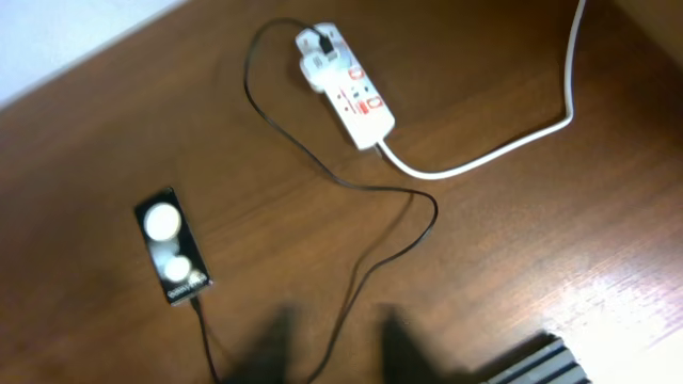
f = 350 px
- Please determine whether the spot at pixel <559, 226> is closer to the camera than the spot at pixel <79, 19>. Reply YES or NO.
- YES
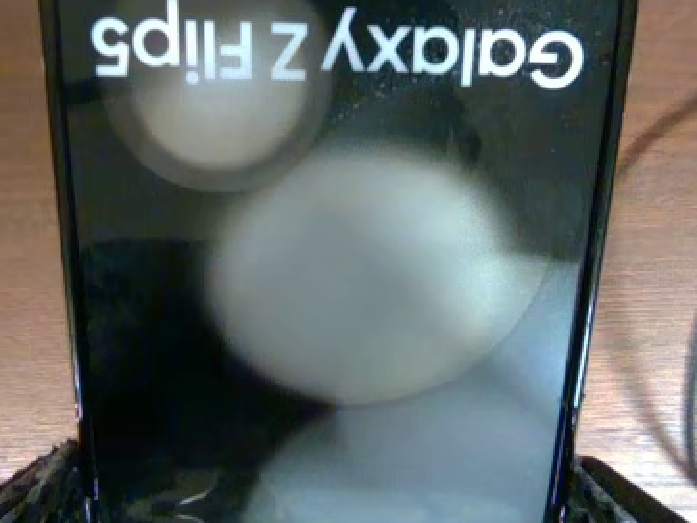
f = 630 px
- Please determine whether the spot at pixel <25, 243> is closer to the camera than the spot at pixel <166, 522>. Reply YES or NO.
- NO
